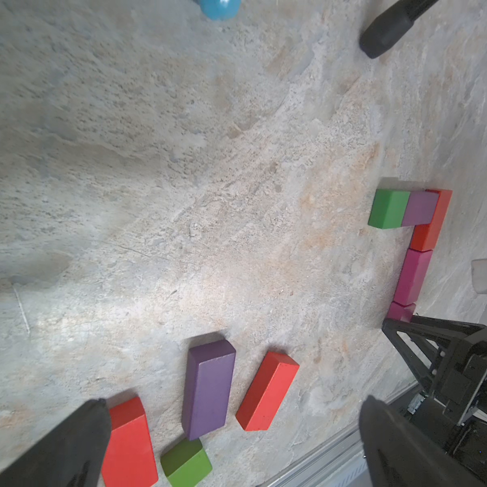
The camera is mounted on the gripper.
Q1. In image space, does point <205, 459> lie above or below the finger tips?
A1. below

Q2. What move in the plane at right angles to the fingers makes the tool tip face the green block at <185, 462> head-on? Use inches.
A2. left 1.3, down 4.5

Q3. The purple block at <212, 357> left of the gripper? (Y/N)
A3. Y

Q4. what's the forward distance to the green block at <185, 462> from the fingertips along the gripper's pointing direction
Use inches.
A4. 1.7

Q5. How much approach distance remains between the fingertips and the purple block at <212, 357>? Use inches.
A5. 2.5

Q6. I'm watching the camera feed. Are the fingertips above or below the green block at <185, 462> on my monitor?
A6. above

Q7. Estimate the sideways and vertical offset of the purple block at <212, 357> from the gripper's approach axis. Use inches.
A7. left 0.6, down 1.7

